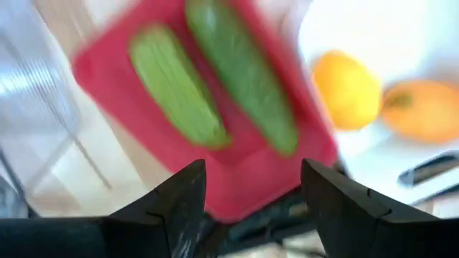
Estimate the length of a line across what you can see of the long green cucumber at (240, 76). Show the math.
Real size ≈ 4.0 cm
Opposite edges: (225, 86), (266, 60)
Size in the image = √((266 - 225)² + (86 - 60)²) = 49 px
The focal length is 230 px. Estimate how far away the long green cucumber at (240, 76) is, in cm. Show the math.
Distance from the camera = focal length · real size / size in the image = 230 · 4.0 / 49 = 18.8 cm
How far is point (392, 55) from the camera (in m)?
0.226
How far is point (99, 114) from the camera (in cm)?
23.6
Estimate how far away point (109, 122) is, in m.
0.241
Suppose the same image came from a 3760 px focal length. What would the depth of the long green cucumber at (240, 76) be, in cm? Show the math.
Distance from the camera = focal length · real size / size in the image = 3760 · 4.0 / 49 = 306.9 cm
